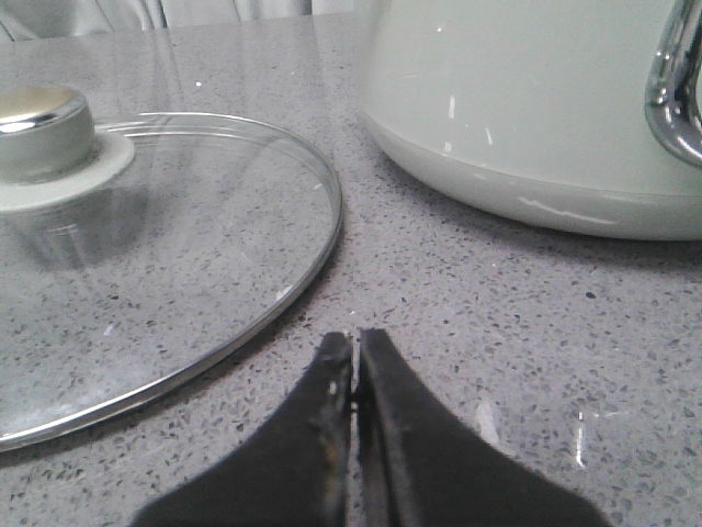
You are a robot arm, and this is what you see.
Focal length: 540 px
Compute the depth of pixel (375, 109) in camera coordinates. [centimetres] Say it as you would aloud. Twenty-four centimetres.
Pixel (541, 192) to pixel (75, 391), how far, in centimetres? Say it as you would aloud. Seventeen centimetres.
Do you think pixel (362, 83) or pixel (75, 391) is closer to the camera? Pixel (75, 391).
